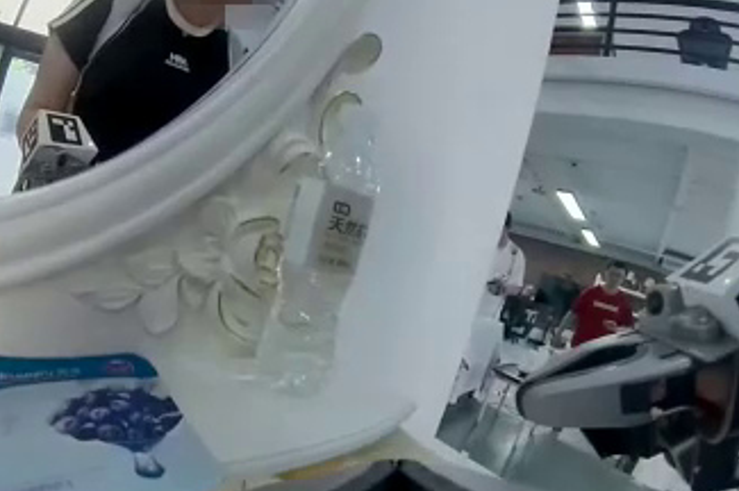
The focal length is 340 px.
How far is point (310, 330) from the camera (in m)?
0.26
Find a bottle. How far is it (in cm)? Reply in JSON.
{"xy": [335, 198], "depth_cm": 23.5}
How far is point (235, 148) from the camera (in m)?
0.23
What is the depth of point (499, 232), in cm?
79.7
